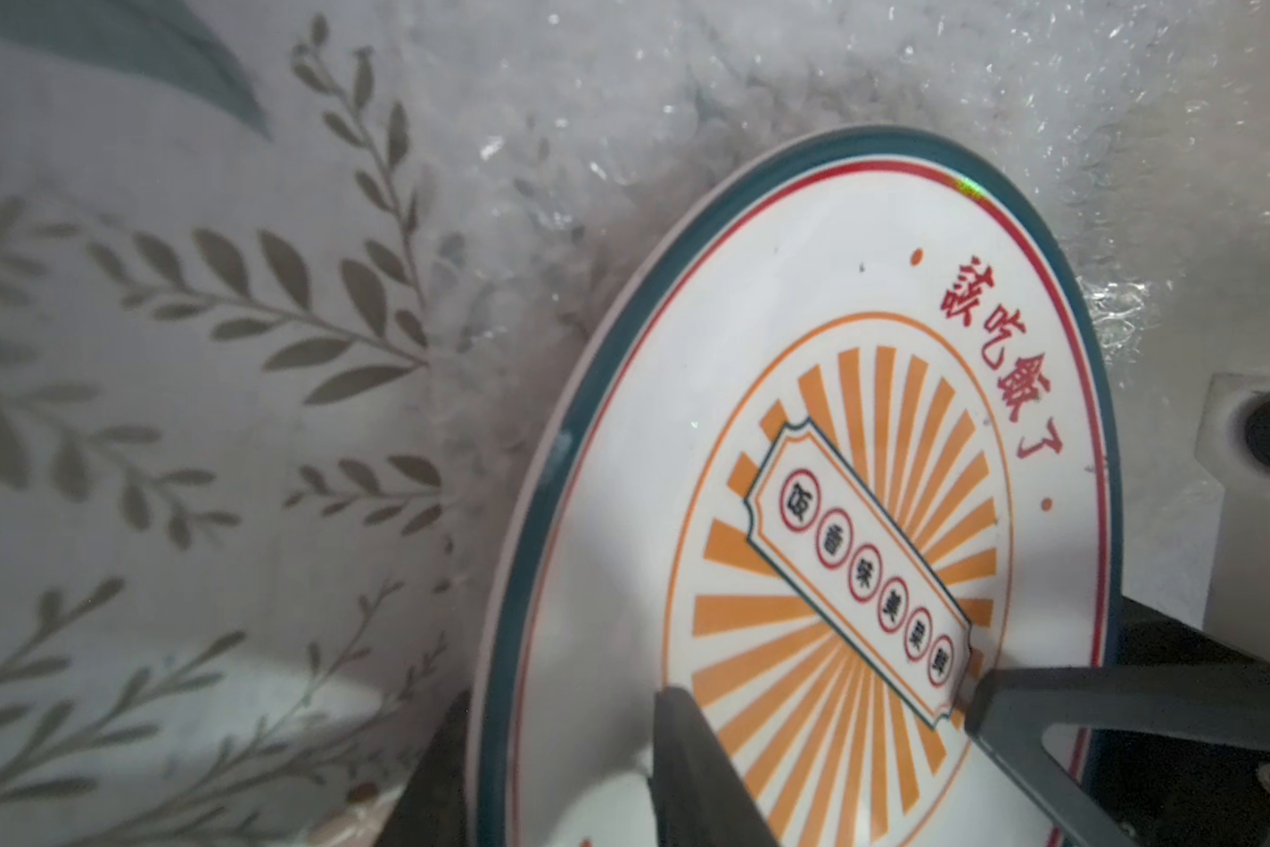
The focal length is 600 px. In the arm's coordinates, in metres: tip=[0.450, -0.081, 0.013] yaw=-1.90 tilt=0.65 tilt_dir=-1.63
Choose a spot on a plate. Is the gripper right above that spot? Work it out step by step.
Plate: at (818, 525)
Going straight down, the gripper lands at: (590, 719)
Offset right in the picture ≈ 0.056 m
Offset up in the picture ≈ 0.014 m
Picture right, in the arm's axes = (cos(yaw), sin(yaw)) = (cos(-1.90), sin(-1.90)) = (-0.323, -0.946)
Picture up, in the arm's axes = (-sin(yaw), cos(yaw)) = (0.946, -0.323)
Move = offset right * picture right + offset up * picture up = 0.056 * (-0.323, -0.946) + 0.014 * (0.946, -0.323) = (-0.005, -0.057) m
Target = tip + move = (0.450, -0.081) + (-0.005, -0.057) = (0.445, -0.138) m
Distance to move = sqrt((-0.005)^2 + (-0.057)^2) = 0.057 m
Lined up (within 0.02 m)? 0.057 >= 0.02, so no
